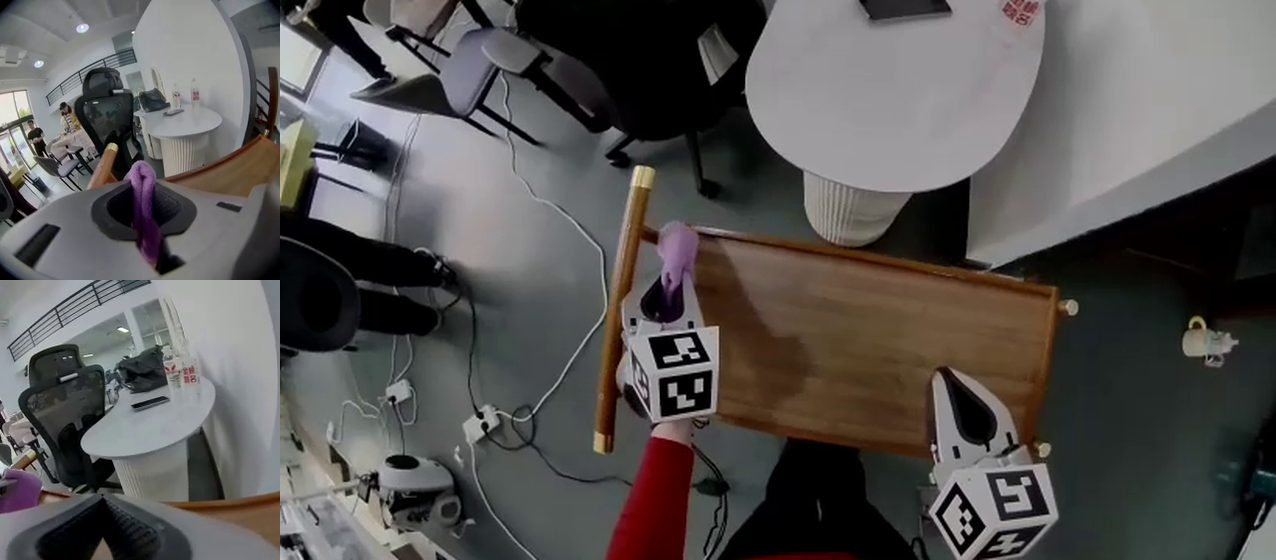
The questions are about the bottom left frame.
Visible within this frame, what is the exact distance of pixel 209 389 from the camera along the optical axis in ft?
2.048

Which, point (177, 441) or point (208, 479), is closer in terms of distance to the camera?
point (177, 441)

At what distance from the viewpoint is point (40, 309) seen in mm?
3412

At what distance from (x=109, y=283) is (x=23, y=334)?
3.424 metres

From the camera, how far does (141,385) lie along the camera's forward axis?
89.7 cm

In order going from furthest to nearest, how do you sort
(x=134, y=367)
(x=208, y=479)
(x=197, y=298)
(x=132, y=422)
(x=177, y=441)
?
(x=208, y=479) → (x=134, y=367) → (x=197, y=298) → (x=132, y=422) → (x=177, y=441)

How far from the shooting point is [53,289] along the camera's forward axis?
3.137 metres

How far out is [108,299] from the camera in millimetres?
3260

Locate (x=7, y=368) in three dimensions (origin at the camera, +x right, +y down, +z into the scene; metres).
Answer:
(-4.821, -1.988, 4.058)

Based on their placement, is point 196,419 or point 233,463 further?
point 233,463

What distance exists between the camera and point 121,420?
1.904ft

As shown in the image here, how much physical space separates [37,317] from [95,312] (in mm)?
2088

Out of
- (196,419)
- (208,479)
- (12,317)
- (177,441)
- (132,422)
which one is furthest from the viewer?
(12,317)

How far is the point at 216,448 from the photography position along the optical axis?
1.051 metres

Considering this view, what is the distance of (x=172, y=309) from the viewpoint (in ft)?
4.645

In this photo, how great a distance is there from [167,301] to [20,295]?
212.89 inches

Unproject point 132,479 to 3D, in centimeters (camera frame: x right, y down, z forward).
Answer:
(-1.9, 18.9, 46.5)

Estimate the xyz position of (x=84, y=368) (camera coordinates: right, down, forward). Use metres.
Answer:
(-0.271, -0.263, 0.702)

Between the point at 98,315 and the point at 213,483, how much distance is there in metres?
4.344

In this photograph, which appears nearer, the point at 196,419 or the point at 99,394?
the point at 196,419

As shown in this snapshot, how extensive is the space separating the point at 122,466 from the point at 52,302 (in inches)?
208.42

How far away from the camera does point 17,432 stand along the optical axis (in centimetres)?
150.5

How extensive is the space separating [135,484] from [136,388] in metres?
0.599
